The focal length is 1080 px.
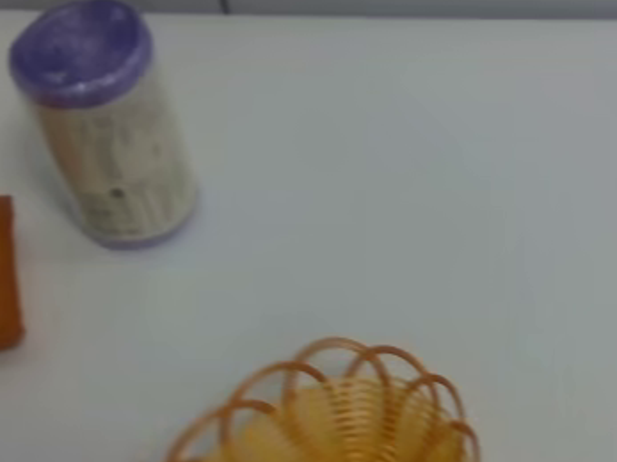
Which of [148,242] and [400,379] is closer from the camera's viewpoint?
[400,379]

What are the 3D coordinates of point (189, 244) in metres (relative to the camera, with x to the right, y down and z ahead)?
(-0.060, 0.007, 0.552)

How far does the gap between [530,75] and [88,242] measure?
261 millimetres

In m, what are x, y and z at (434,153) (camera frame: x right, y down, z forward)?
(0.068, -0.041, 0.578)

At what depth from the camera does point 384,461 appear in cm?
45.6

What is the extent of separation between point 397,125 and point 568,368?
0.177m

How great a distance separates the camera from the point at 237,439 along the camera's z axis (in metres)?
0.442

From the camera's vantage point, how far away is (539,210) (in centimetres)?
54.6

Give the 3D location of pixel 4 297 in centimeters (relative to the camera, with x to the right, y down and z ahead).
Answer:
(-14.1, 3.1, 51.6)

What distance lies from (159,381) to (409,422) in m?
0.122

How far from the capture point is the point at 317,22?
0.656 m

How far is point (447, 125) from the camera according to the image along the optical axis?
0.591 m

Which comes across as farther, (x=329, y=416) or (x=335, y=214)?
(x=335, y=214)

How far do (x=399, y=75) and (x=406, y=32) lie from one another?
0.037 m

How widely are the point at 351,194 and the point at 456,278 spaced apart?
7.7cm

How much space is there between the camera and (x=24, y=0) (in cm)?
69.2

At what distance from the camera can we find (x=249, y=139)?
0.596 metres

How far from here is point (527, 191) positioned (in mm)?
556

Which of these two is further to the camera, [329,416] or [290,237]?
[290,237]

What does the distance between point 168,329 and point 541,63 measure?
10.42 inches

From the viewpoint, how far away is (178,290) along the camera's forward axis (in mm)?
534
